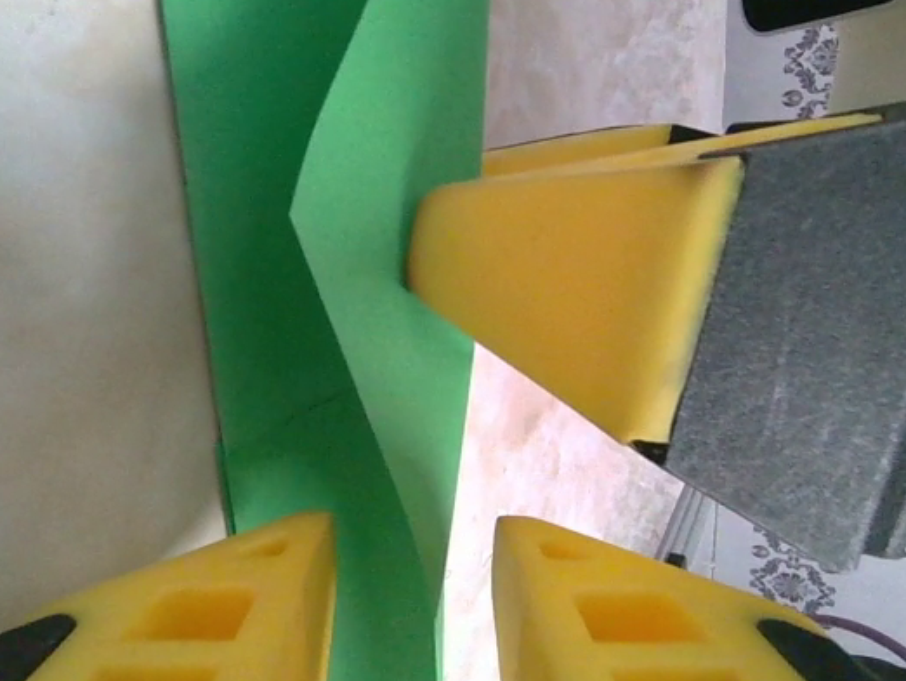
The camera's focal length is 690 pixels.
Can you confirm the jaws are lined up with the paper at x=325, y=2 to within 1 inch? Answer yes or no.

No

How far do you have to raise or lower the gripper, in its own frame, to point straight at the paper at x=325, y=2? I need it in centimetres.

6.7 centimetres up

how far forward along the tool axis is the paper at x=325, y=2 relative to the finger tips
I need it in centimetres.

4.5 centimetres

